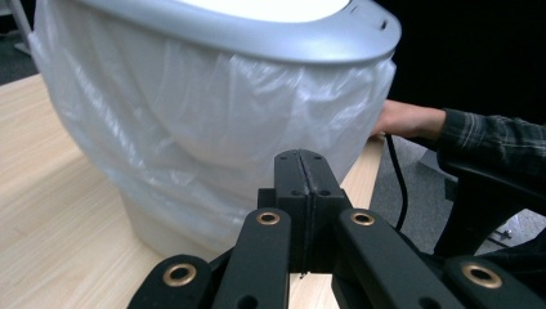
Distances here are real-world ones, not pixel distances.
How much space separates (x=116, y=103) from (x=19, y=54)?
235.8 cm

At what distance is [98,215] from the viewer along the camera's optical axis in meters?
0.314

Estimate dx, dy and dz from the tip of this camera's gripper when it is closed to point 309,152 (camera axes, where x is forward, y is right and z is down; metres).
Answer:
(0.015, 0.007, -0.008)

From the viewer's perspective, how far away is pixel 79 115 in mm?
175

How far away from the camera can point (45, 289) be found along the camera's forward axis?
0.251 meters

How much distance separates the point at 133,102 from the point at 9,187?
291 millimetres

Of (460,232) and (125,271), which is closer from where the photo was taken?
(125,271)

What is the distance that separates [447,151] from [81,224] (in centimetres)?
53.3

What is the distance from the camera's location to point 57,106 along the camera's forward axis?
17.9 centimetres

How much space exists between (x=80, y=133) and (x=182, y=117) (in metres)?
0.089

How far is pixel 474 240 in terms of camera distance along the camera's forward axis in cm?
51.2

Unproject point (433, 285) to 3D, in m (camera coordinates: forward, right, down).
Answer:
(0.050, 0.029, 0.024)

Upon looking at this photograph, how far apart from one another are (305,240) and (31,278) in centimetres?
30.2

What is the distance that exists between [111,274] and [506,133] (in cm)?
56.3

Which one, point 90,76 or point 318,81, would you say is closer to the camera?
point 318,81

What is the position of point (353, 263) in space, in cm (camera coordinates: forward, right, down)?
(6.4, 1.8, 2.5)

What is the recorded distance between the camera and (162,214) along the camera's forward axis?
19.5 cm

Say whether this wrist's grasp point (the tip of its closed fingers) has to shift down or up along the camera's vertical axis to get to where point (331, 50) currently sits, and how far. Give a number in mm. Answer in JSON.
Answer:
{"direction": "up", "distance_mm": 57}

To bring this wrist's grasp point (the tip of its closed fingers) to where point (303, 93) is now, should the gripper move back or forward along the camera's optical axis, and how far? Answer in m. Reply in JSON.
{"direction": "forward", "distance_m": 0.020}

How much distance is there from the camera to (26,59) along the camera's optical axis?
1.786 metres

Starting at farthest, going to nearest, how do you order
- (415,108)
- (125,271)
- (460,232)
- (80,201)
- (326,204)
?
1. (460,232)
2. (415,108)
3. (80,201)
4. (125,271)
5. (326,204)

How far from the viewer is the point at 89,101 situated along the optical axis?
16.6 cm

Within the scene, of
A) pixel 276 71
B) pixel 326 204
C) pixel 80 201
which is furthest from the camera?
pixel 80 201

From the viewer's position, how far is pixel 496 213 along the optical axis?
46.7cm

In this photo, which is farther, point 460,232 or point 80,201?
point 460,232

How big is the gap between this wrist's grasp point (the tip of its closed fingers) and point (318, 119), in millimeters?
42

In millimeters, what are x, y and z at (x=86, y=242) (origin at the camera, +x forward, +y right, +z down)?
(289, -194, 92)
